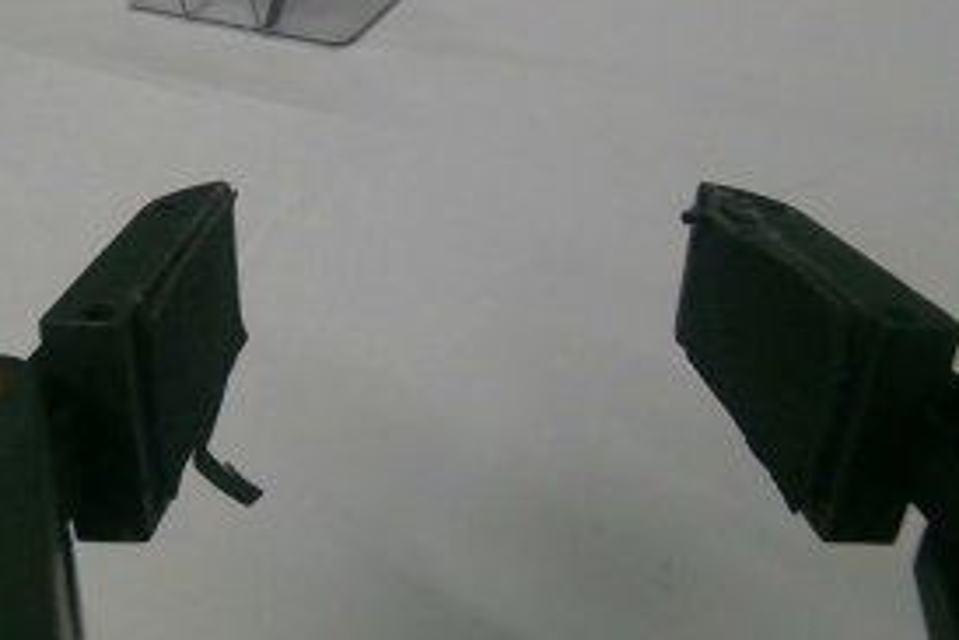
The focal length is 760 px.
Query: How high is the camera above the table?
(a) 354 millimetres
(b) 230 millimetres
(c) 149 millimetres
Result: (c)
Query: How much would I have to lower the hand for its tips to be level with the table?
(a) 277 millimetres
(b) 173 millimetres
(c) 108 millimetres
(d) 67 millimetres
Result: (d)
